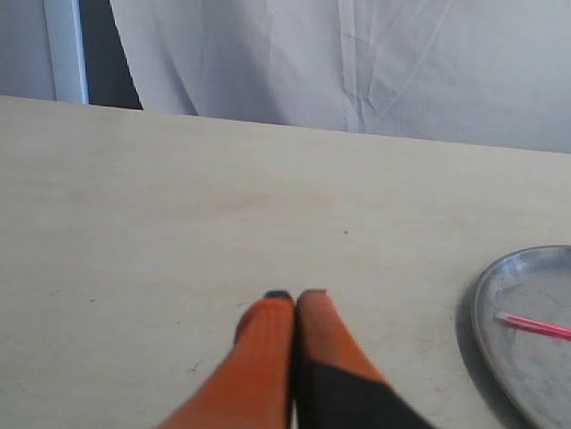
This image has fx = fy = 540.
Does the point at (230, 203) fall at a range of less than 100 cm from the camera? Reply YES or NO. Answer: YES
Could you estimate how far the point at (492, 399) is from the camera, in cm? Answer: about 34.4 cm
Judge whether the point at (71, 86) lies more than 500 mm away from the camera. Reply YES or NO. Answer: YES
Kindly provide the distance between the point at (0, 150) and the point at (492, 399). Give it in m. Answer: about 0.508 m
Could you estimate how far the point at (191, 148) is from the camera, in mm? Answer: about 605 mm
